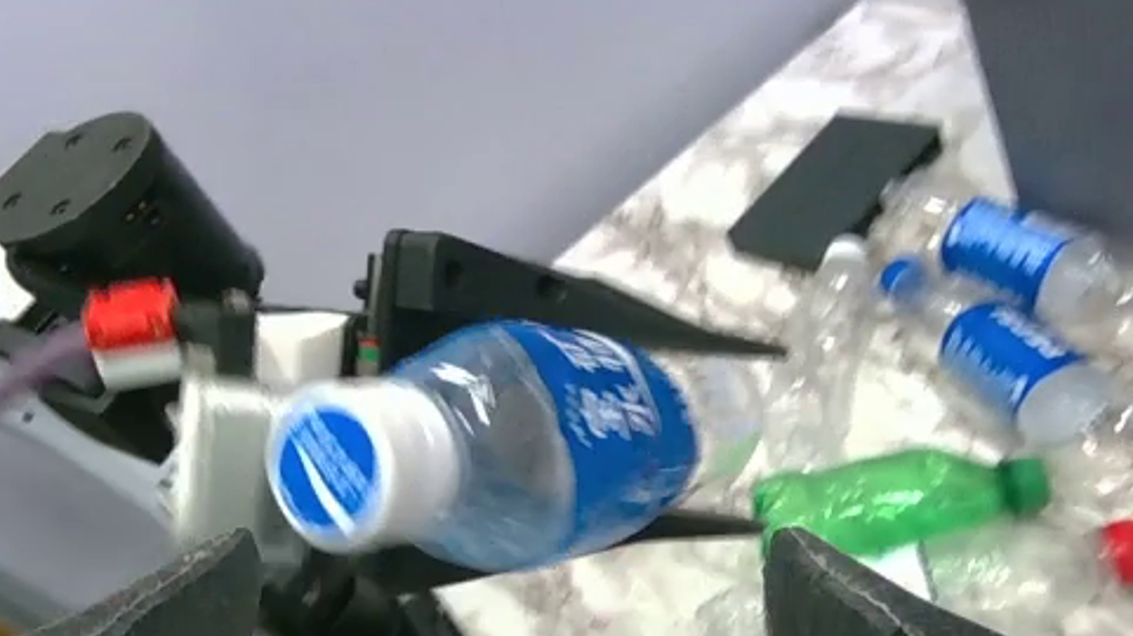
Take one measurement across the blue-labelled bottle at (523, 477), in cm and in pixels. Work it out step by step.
True size: about 5.6 cm
Endpoints: (482, 323), (547, 562)
Size in the image = sqrt((547 - 482)^2 + (562 - 323)^2) = 248 px
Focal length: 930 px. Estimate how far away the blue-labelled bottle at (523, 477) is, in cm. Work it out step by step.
Depth = focal length * true size / size in the image = 930 * 5.6 / 248 = 21.0 cm
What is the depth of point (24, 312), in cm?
35.7
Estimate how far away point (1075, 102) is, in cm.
52.6
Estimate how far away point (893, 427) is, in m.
0.597
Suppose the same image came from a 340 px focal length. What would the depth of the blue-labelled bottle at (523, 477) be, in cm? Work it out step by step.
Depth = focal length * true size / size in the image = 340 * 5.6 / 248 = 7.7 cm
